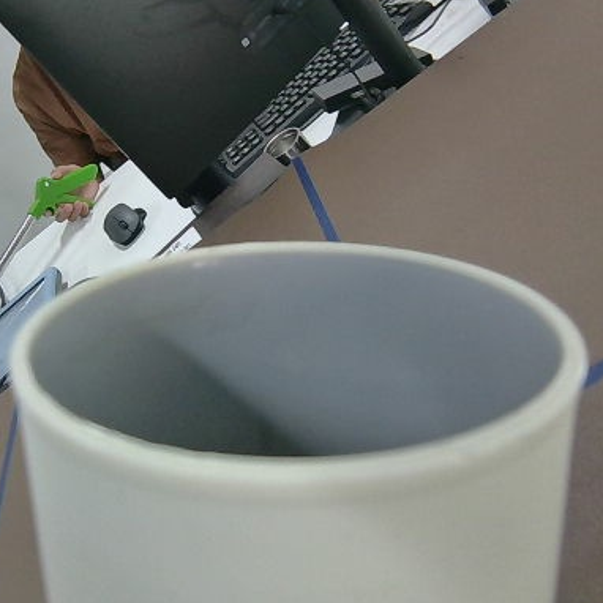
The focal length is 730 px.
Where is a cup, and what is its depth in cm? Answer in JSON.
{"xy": [275, 430], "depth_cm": 15.8}
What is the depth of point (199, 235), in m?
0.87
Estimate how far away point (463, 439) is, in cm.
8.6
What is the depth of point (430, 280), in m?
0.14
